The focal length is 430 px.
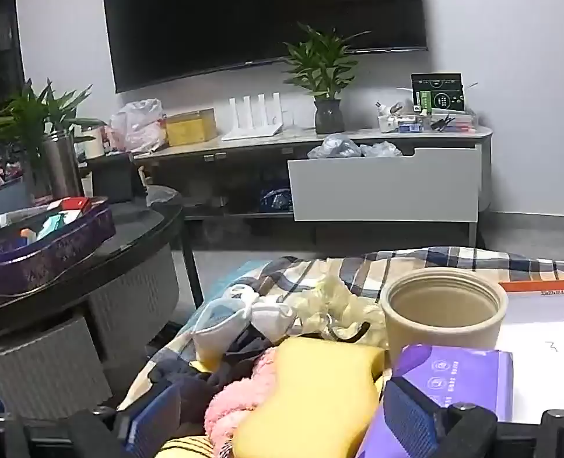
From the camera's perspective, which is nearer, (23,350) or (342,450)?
(342,450)

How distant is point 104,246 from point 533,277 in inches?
24.17

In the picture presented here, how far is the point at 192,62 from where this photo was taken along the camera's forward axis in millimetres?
1781

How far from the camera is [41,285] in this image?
0.50 metres

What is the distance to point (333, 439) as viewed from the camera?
20.4cm

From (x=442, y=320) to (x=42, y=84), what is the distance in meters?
2.56

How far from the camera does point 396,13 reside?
147.4cm

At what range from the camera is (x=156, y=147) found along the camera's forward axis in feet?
5.60

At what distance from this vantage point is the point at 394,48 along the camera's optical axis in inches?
60.02

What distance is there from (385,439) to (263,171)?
1467mm

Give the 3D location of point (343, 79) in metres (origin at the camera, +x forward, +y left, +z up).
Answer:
(1.502, -0.221, 0.546)

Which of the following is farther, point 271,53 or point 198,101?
point 198,101

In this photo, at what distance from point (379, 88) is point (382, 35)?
0.22 metres

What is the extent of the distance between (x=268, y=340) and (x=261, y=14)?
5.265 ft

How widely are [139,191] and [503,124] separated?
1373 mm

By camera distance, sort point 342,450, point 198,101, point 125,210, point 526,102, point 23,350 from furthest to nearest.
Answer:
point 198,101 > point 526,102 > point 125,210 > point 23,350 > point 342,450

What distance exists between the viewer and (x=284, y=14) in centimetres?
159.8

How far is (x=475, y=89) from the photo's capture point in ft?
5.00

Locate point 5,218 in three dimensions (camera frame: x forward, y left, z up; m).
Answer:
(0.599, 0.444, 0.030)

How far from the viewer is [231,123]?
1858 mm

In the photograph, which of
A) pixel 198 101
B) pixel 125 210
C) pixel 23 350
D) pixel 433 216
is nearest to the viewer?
pixel 23 350

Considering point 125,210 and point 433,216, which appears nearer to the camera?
point 125,210

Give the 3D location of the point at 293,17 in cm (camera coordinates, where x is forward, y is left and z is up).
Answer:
(159.3, -4.3, 84.9)
